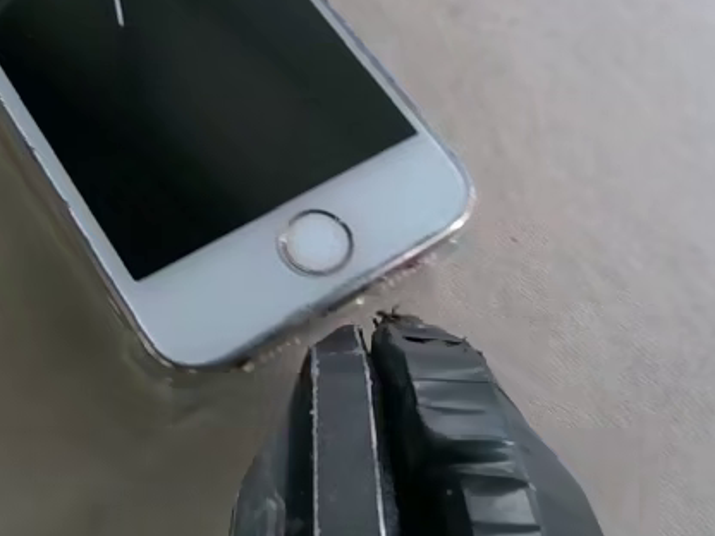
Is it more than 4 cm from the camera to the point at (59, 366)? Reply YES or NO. YES.
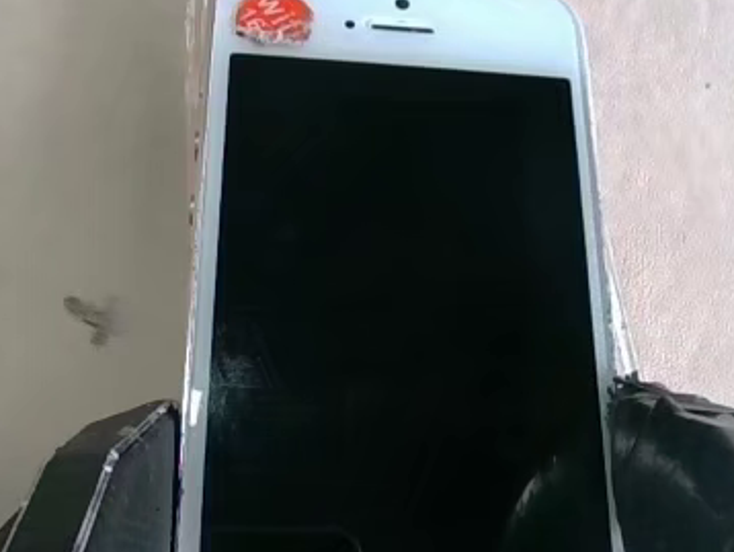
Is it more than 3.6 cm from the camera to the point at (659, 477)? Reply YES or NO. YES.
